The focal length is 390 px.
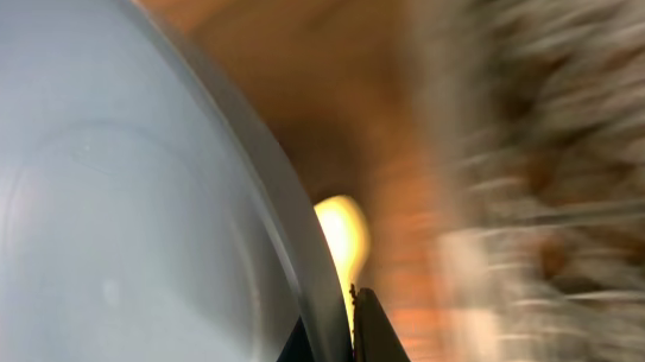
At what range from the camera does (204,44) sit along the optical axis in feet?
1.034

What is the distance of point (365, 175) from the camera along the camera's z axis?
279 mm

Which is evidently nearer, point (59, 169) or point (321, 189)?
point (59, 169)

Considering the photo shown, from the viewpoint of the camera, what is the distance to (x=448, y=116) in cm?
27.5

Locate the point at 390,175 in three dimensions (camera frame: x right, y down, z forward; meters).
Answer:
(0.049, -0.004, 0.277)

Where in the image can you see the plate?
(97,209)

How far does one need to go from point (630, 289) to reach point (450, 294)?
0.110 meters

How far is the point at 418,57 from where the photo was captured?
11.29 inches

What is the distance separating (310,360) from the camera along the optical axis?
0.065 metres

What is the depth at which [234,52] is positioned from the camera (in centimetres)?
31.0

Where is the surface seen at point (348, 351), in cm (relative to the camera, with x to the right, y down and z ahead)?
(0.5, 3.1, 6.9)

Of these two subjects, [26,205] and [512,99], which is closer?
[26,205]

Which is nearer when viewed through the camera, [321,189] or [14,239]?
[14,239]

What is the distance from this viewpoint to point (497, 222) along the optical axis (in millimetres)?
256

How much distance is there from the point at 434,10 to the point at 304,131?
0.134 metres

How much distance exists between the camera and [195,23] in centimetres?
31.9

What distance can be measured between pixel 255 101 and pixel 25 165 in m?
0.176

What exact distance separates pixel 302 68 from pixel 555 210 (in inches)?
8.16
